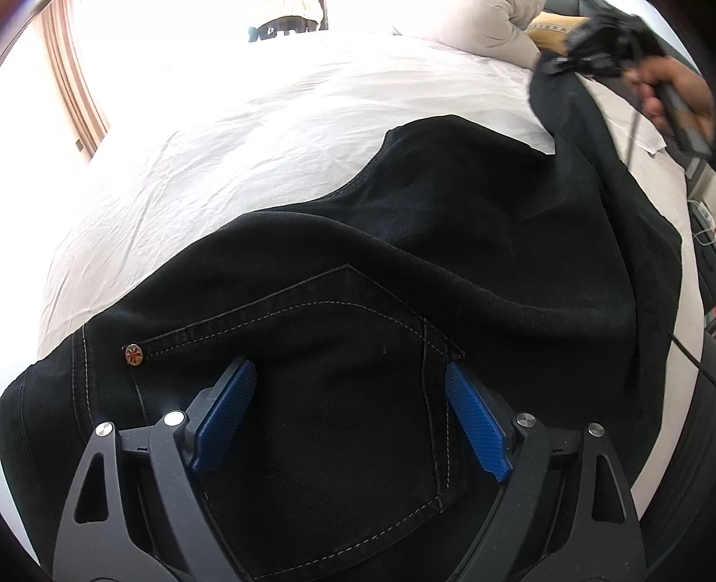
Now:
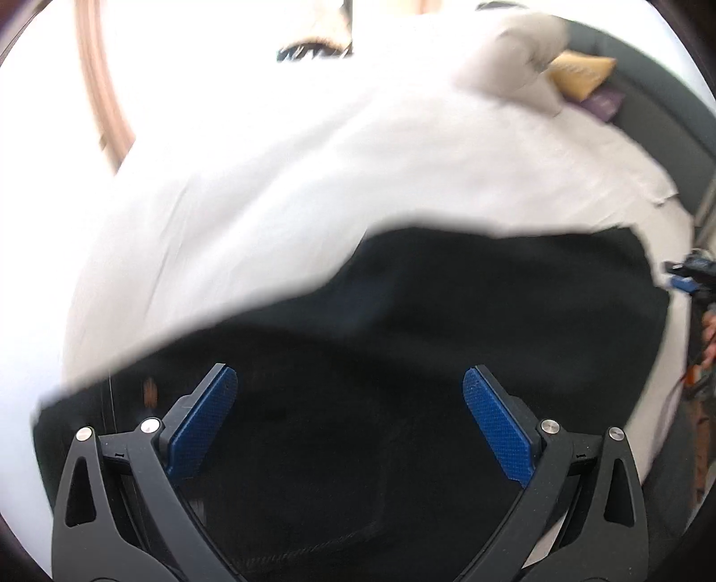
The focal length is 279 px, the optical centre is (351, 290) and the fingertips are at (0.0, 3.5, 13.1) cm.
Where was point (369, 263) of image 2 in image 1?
[402, 165]
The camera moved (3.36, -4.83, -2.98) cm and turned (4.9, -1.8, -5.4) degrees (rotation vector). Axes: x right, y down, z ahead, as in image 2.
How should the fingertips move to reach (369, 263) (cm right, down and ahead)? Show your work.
Same point in image 1: (402, 165)
Lens distortion: too large to triangulate
Depth ≈ 22.1 cm
Right of the camera = (x - centre x) · depth / focal length = (369 - 351) · 22.1 / 279 = 1.4 cm
Down from the camera = (y - centre y) · depth / focal length = (263 - 290) · 22.1 / 279 = -2.1 cm
Offset = (right, down, depth) - fingertips = (1.4, -2.1, 22.1) - (0.0, 3.5, 13.1) = (1.4, -5.6, 9.0) cm
Between the fingers? no
